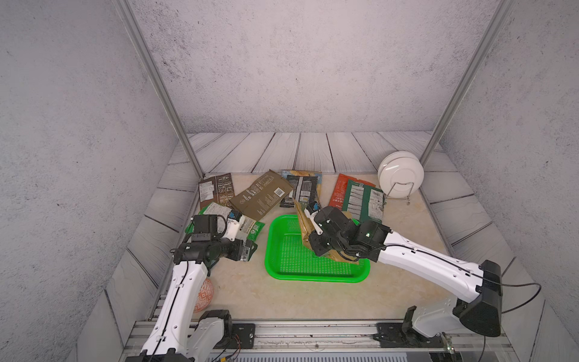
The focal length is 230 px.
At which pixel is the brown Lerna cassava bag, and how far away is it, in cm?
(256, 200), 108.4 cm
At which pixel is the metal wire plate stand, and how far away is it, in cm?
(408, 199), 109.3 cm
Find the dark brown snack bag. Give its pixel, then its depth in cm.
(215, 188), 115.1 cm
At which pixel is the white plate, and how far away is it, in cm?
(401, 174), 102.3 cm
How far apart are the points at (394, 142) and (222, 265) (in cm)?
96.7
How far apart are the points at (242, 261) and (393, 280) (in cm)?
57.3
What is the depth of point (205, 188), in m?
1.149
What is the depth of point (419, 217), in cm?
105.1
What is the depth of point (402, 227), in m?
1.031
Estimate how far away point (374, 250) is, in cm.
48.0
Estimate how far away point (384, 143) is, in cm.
112.5
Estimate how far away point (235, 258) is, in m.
0.688
